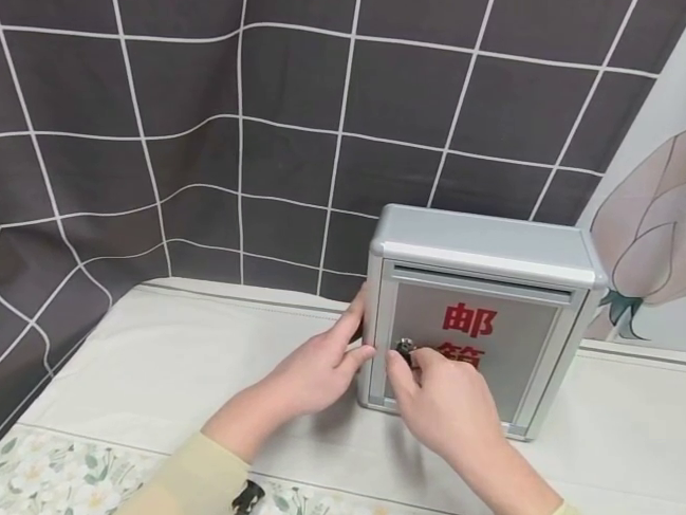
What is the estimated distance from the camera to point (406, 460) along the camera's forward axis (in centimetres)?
59.9

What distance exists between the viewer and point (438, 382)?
1.578 feet

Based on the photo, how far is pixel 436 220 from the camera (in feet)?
1.675

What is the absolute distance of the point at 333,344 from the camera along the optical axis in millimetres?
535

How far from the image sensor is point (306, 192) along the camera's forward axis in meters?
0.648

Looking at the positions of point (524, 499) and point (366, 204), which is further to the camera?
point (366, 204)

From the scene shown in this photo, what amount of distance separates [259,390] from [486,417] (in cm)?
21.7

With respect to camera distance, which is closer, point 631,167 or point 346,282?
point 631,167

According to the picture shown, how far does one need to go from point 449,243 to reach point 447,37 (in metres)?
0.231

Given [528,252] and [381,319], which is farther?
[381,319]

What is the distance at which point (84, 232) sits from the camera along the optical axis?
65.2 centimetres

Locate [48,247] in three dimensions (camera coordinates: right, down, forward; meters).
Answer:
(-0.390, -0.015, 0.643)

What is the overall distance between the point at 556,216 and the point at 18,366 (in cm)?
68.1

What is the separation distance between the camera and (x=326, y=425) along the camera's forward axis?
0.632 m

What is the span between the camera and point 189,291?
783mm

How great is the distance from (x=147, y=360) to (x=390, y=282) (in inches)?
15.39

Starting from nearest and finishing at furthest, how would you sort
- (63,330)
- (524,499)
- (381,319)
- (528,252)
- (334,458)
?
(524,499) → (528,252) → (381,319) → (334,458) → (63,330)

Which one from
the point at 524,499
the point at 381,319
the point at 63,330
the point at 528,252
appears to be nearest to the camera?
the point at 524,499

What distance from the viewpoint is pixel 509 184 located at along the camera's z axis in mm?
597

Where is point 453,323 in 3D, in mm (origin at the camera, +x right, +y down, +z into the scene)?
(113, 73, 524)

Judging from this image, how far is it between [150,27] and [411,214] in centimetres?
33.1

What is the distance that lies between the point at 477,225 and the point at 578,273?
0.103 metres

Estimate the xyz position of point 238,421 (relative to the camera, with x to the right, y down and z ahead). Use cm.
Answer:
(-10.1, 17.3, 49.3)
